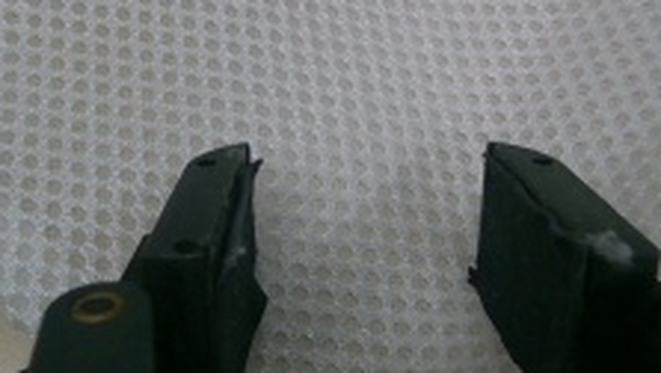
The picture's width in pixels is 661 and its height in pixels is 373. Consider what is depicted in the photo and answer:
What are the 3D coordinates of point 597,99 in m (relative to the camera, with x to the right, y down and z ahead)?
(0.055, -0.018, 0.133)

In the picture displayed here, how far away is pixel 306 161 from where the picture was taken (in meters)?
0.13

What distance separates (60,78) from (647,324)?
0.12 m

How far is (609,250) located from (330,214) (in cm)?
6.2

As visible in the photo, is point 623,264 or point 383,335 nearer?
point 623,264

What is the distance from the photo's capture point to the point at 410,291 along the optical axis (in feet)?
0.36

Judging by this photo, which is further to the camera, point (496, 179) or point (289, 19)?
point (289, 19)

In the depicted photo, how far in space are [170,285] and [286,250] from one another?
0.130 feet

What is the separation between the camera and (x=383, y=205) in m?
0.13

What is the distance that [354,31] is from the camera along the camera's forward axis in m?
0.14

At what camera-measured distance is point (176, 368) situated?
7.3cm

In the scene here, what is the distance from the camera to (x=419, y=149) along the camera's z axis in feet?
0.44

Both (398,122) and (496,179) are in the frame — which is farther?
(398,122)

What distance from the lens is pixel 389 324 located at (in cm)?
12.0

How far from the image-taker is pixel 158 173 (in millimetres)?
130

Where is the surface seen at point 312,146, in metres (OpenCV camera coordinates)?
(-0.004, -0.008, 0.132)

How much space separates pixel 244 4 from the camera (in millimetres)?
142

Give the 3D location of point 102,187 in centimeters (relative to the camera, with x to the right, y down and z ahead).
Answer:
(-4.6, 0.0, 12.8)

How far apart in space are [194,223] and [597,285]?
0.151ft

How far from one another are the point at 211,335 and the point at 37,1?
98mm

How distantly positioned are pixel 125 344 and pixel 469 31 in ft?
0.36
